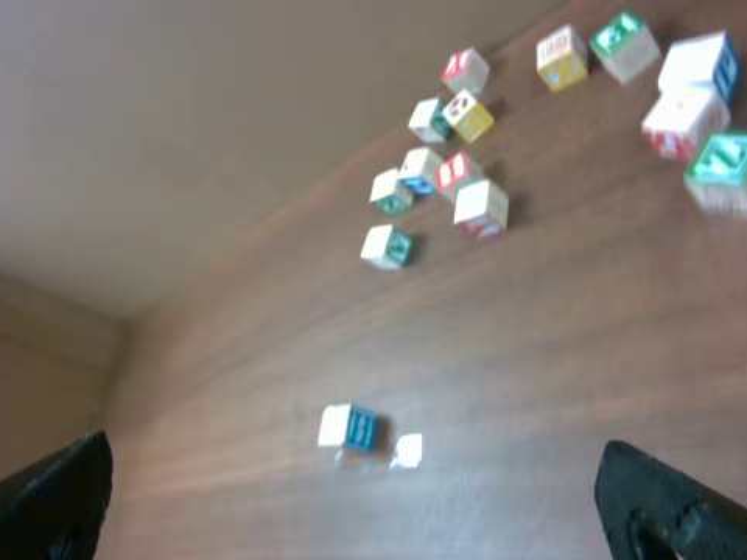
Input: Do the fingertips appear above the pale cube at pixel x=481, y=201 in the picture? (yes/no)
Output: No
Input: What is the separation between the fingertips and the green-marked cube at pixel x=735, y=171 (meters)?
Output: 0.271 meters
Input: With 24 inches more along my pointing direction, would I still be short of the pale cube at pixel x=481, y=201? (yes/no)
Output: No
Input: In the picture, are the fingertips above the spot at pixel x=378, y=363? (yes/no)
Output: No
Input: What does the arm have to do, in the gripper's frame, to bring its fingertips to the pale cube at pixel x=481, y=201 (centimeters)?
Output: Right by 9.6 centimeters, down by 3.7 centimeters, forward by 30.8 centimeters
